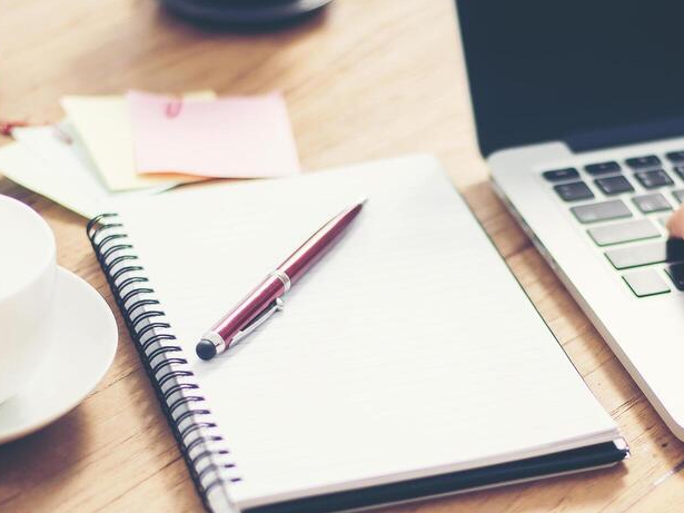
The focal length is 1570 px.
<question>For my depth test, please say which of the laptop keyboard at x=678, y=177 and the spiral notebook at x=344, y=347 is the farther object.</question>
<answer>My answer is the laptop keyboard.</answer>
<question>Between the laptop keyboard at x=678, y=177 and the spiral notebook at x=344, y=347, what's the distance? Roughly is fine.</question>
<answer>I get 21 centimetres.</answer>
